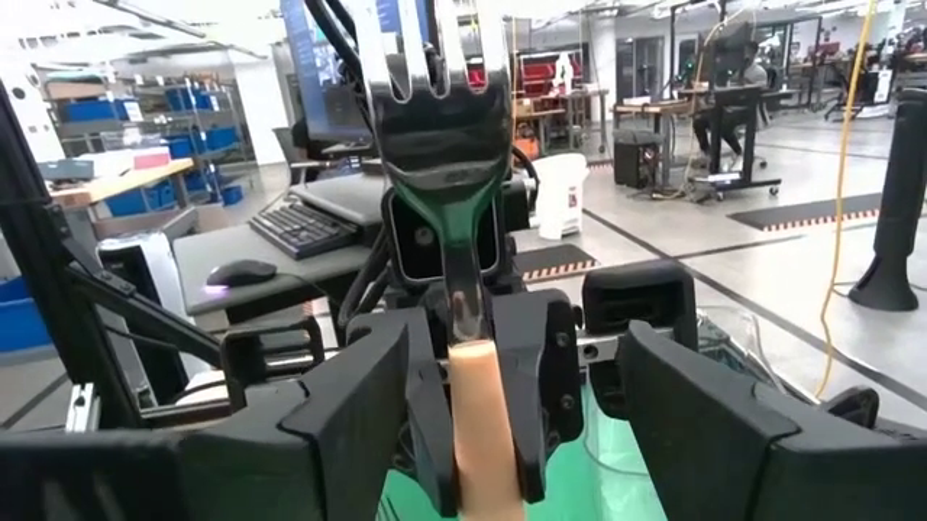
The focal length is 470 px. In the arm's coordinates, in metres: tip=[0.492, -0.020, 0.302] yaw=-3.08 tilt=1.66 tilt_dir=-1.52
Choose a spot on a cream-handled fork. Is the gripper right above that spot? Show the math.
Cream-handled fork: pixel (443, 136)
Going straight down, the gripper lands at: (525, 439)
Error right in the image ~ -0.011 m
Error up in the image ~ 0.013 m
Image right, in the arm's axes = (cos(yaw), sin(yaw)) = (cos(-3.08), sin(-3.08)) = (-0.998, -0.062)
Image up, in the arm's axes = (-sin(yaw), cos(yaw)) = (0.062, -0.998)
Move = error right * image right + error up * image up = -0.011 * (-0.998, -0.062) + 0.013 * (0.062, -0.998) = (0.012, -0.012) m
Goal = tip + move = (0.492, -0.020) + (0.012, -0.012) = (0.504, -0.032) m
Distance to move = sqrt(0.012**2 + (-0.012)**2) = 0.017 m
Lined up (within 0.02 m)? 0.017 < 0.02, so yes
